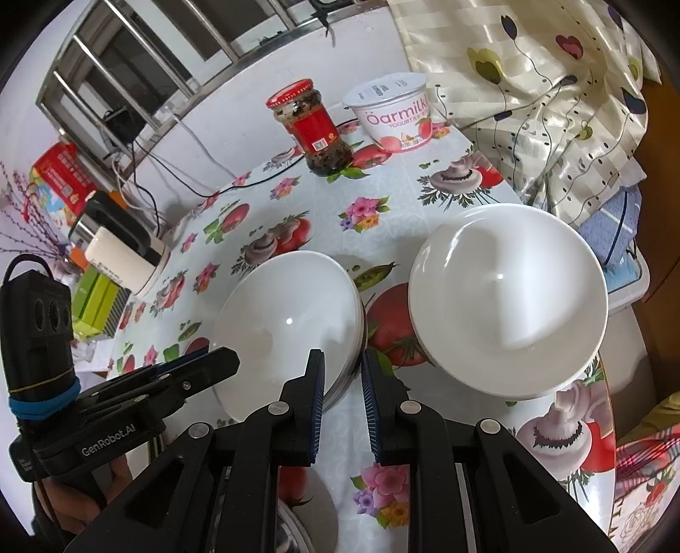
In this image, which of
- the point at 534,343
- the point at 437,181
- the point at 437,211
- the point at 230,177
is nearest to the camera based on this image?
the point at 534,343

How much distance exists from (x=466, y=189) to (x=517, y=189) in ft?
0.69

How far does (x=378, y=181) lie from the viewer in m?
0.29

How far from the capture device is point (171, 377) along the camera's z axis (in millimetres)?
117

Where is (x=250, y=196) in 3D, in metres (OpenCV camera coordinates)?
(-0.158, -0.166, 0.427)

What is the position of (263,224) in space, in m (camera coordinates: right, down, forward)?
(-0.108, -0.091, 0.351)

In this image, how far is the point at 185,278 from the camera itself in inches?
15.19

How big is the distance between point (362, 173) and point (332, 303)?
8.58 inches

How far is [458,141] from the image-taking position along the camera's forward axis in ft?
0.86

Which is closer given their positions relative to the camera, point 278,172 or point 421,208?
point 421,208

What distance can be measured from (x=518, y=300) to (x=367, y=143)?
1.049ft

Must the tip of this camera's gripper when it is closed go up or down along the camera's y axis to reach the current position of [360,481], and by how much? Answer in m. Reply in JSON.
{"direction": "down", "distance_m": 0.093}

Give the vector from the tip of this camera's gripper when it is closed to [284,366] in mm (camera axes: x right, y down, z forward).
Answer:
(-41, 19, 50)

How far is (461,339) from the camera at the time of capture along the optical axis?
0.413 feet

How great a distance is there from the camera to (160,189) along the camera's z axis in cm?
60.7

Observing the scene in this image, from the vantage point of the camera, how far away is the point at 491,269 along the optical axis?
0.14 metres

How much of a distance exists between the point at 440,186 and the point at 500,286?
143 mm

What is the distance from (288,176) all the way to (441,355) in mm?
388

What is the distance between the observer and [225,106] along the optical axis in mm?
447

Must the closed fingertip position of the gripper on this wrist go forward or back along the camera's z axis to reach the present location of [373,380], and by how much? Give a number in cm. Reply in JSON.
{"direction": "back", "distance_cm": 3.4}

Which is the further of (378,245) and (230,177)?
(230,177)

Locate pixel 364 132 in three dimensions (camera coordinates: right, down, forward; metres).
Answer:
(0.042, -0.259, 0.376)

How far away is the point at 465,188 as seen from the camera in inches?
8.89

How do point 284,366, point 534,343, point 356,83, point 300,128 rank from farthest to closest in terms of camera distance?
point 356,83, point 300,128, point 284,366, point 534,343

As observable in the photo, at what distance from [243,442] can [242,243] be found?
0.33m

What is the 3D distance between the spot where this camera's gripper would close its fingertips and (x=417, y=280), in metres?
0.06
